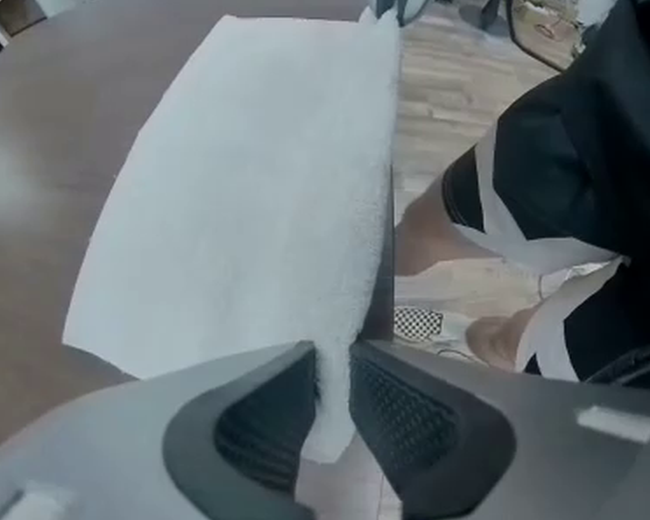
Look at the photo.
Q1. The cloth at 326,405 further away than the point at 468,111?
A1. no

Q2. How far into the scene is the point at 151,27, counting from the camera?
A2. around 18.9 centimeters

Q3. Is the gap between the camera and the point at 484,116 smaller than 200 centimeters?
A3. yes

